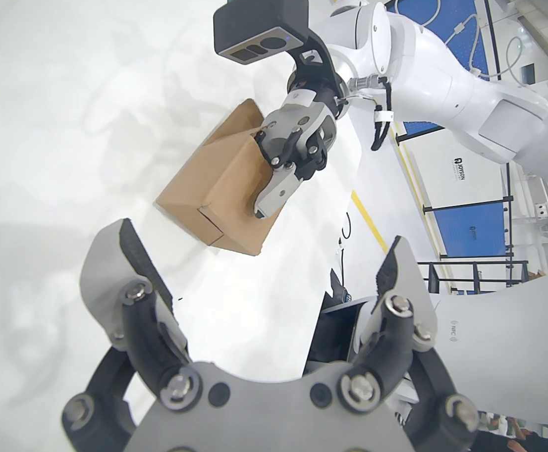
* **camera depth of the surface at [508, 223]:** 120.4 in
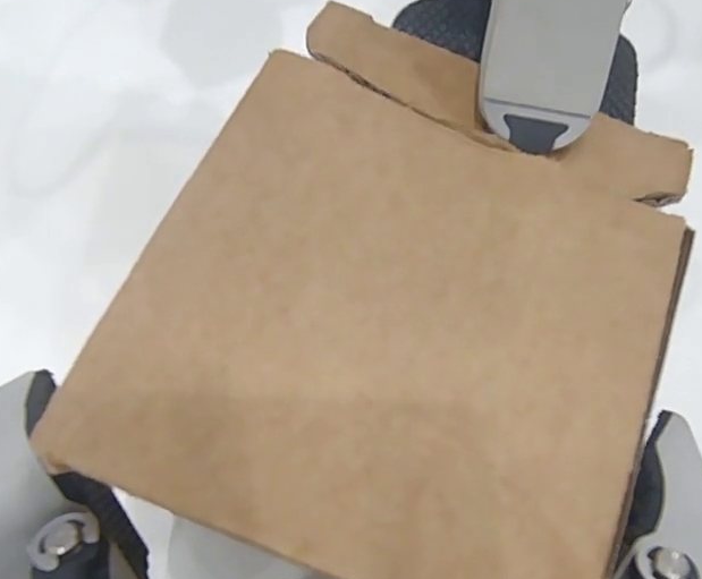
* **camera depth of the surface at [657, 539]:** 3.1 in
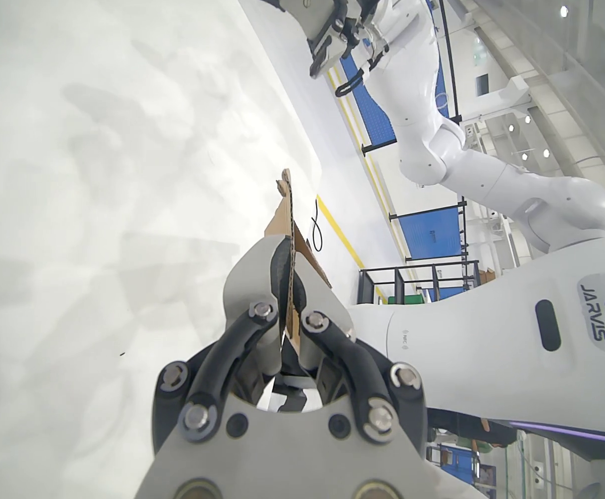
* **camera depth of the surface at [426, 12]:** 12.2 in
